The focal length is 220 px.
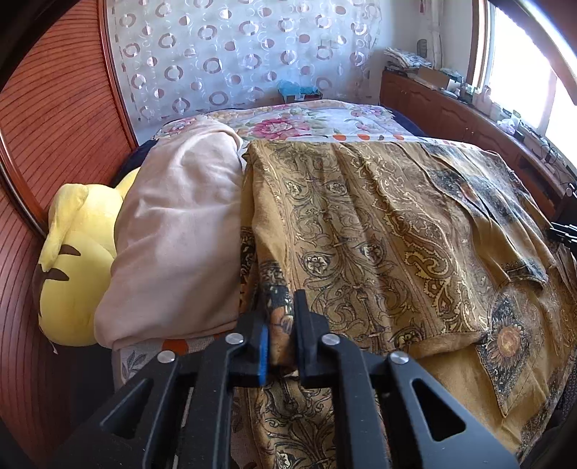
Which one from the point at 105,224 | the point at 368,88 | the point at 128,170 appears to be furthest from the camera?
the point at 368,88

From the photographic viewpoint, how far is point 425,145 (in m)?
0.25

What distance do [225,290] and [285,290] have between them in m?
0.05

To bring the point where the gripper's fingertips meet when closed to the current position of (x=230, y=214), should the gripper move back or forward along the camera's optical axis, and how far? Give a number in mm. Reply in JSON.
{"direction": "forward", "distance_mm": 23}

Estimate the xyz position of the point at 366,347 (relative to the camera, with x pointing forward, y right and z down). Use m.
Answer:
(0.119, 0.051, 0.064)

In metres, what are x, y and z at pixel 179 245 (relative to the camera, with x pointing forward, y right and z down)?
(0.134, -0.067, 0.002)

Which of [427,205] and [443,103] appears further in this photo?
[443,103]

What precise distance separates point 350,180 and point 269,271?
138 millimetres

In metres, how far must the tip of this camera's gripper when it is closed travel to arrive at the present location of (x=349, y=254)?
0.06

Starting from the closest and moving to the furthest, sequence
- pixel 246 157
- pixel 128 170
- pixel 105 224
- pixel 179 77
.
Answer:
1. pixel 246 157
2. pixel 105 224
3. pixel 128 170
4. pixel 179 77

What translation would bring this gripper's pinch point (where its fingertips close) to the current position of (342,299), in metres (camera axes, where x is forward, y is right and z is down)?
(0.010, 0.039, 0.003)

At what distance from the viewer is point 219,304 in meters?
0.13

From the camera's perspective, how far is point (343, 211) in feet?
0.59

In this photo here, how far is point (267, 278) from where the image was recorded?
105 mm

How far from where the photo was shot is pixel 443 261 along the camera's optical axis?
0.14 meters

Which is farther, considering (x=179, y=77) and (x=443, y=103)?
(x=179, y=77)

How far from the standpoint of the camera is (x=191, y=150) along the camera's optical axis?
185 millimetres

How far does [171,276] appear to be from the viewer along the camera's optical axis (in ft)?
0.41

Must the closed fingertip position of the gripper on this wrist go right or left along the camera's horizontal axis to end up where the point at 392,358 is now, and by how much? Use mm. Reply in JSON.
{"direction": "right", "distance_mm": 37}

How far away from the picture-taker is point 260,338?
7.6 cm

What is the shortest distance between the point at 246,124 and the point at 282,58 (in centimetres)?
105.5

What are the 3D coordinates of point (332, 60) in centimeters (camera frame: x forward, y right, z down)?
(141.1, 42.4, -158.0)

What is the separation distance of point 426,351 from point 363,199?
0.14 meters

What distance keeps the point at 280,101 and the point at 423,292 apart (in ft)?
6.59

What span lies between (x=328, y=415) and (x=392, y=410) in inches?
2.65

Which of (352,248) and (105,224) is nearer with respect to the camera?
(352,248)

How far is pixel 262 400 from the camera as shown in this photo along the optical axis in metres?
0.10
